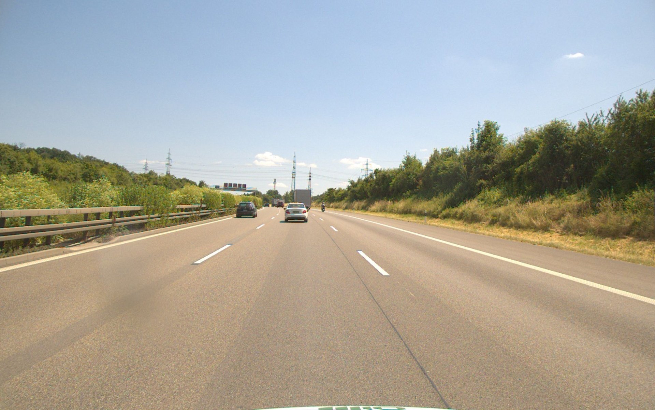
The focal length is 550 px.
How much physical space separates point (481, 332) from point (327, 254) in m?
9.81

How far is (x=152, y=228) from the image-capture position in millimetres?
26235

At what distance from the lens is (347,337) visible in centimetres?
627

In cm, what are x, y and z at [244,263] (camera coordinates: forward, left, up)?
(1371, 221, -146)

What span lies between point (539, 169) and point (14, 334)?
35070 mm

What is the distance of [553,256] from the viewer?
16558mm

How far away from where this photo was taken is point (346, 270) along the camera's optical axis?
12.5 m

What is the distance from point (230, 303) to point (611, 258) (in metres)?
12.5

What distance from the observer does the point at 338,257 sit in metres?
15.4

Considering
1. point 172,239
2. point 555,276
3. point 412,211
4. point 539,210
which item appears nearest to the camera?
point 555,276

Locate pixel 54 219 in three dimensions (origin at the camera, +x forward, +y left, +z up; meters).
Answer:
(17.09, 8.64, -0.53)

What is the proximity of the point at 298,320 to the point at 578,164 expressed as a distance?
30595 mm

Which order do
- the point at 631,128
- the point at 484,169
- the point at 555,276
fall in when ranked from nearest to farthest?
the point at 555,276 < the point at 631,128 < the point at 484,169

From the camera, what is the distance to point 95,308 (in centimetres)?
782

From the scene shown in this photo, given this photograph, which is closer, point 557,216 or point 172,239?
point 172,239

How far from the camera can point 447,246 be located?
65.7 feet

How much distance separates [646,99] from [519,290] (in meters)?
22.0

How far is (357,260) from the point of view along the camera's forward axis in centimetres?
1476

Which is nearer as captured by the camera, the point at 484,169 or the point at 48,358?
the point at 48,358

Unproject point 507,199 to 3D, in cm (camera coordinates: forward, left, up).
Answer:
(3902, -1240, 14)

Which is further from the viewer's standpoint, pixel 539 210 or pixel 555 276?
pixel 539 210

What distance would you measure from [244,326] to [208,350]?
104cm

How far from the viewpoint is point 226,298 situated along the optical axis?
28.9 feet
